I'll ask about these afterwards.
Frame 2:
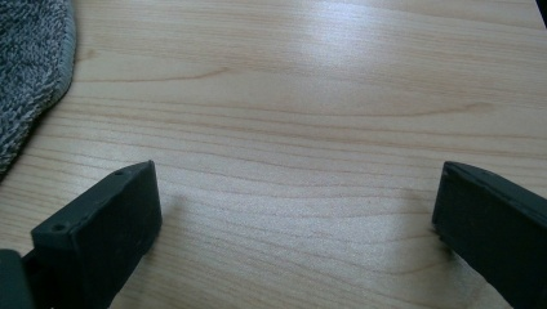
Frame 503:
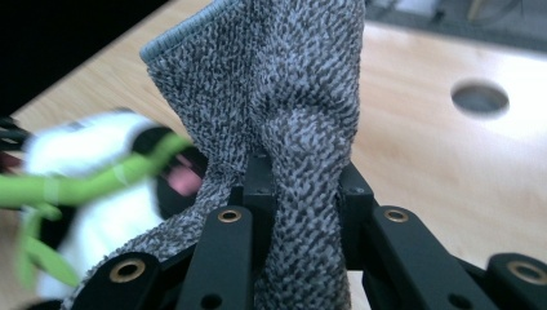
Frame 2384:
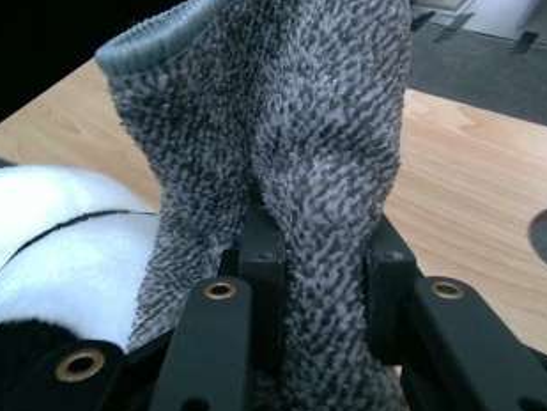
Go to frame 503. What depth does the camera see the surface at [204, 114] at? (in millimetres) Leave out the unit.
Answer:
115
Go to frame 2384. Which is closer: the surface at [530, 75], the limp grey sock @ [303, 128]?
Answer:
limp grey sock @ [303, 128]
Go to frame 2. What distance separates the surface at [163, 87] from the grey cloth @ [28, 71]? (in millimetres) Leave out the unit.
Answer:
57
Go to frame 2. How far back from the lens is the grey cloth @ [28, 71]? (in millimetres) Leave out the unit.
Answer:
119
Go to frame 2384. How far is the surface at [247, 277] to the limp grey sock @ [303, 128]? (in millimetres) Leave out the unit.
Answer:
32
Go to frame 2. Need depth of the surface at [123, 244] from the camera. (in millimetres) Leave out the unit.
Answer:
67
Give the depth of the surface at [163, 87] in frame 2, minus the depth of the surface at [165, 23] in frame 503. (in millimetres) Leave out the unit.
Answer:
-387
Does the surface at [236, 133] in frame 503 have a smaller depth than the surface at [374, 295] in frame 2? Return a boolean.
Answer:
False
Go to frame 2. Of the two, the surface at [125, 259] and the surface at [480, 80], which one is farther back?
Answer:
surface at [480, 80]
